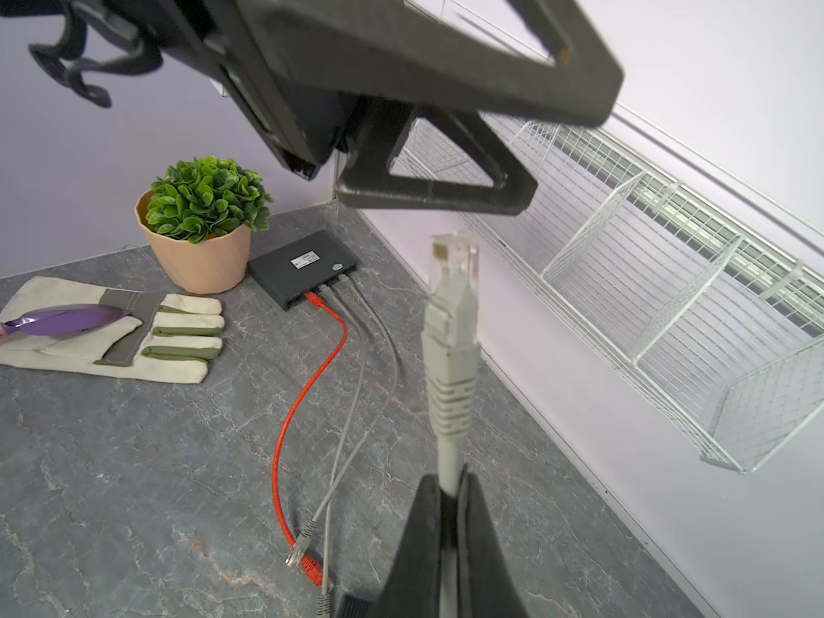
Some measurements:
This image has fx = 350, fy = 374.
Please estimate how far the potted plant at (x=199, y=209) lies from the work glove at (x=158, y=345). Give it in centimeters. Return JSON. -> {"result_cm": 18.6}
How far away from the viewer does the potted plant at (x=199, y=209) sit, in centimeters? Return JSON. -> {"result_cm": 45.6}
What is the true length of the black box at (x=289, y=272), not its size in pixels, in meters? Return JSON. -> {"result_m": 0.164}
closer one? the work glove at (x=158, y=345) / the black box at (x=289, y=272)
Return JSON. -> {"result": "work glove"}
